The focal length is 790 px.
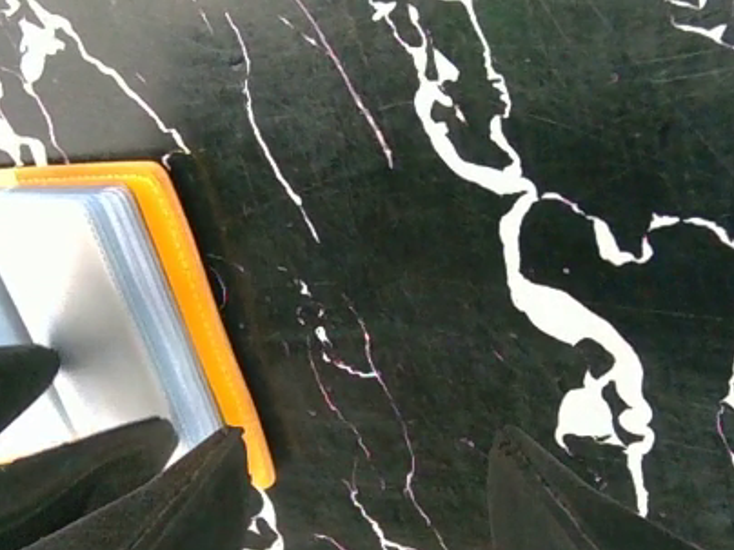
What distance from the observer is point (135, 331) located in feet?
0.722

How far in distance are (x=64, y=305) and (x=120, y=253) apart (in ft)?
0.113

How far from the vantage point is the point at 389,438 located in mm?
211

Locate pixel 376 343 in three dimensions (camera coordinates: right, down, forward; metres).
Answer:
(0.003, 0.018, 0.197)

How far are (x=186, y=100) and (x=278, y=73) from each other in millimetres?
28

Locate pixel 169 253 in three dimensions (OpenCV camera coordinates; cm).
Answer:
(-5.1, -0.5, 20.6)

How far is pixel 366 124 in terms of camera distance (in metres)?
0.169

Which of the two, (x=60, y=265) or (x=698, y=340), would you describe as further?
(x=60, y=265)

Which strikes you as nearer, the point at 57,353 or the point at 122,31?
the point at 122,31

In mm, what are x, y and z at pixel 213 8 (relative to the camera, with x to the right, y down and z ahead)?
(-32, -56, 172)

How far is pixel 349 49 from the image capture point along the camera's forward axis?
0.532 ft

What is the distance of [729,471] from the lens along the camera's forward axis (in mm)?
168

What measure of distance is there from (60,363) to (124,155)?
0.076m

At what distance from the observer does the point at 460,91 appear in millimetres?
155

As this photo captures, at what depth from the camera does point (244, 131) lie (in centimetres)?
18.4

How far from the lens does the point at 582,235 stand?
0.158m

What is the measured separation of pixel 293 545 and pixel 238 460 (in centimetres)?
13.7

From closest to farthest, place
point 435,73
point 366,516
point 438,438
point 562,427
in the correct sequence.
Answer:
point 435,73 < point 562,427 < point 438,438 < point 366,516

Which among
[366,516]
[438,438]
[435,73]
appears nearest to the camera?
[435,73]

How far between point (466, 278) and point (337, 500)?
3.74 inches

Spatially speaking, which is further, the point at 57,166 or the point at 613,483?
the point at 57,166

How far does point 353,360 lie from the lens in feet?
0.668
